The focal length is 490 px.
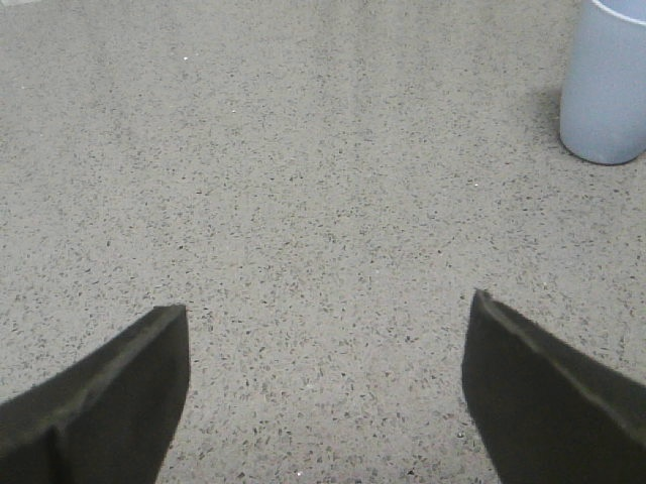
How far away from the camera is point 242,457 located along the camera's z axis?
229mm

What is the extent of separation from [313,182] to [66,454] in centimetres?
28.8

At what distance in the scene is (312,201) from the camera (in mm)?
334

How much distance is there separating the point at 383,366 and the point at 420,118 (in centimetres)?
20.7

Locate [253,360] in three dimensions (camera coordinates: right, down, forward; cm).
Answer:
(-3.7, 7.4, 26.1)

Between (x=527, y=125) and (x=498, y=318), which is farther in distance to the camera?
(x=527, y=125)

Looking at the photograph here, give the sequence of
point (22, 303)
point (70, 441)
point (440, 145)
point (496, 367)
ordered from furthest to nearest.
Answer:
1. point (440, 145)
2. point (22, 303)
3. point (496, 367)
4. point (70, 441)

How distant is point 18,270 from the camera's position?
312 millimetres

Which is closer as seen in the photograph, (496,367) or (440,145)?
(496,367)

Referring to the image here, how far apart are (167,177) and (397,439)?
237mm

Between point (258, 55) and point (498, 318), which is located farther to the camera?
point (258, 55)

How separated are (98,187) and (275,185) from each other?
12.9 cm

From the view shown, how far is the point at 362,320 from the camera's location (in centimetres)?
27.2

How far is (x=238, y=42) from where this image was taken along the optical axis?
18.99 inches

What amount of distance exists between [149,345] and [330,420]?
6.57 inches

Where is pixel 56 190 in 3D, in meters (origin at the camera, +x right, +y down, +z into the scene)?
(-0.193, -0.021, 0.360)

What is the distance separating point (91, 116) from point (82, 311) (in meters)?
0.198

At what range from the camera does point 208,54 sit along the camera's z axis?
0.472 metres

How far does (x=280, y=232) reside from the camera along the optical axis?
0.318 metres

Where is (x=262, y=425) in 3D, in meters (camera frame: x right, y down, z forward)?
(-0.029, 0.098, 0.238)

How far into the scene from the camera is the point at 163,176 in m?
0.362

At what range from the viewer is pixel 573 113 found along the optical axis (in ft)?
1.061

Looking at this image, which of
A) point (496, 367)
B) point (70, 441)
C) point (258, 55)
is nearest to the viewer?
point (70, 441)
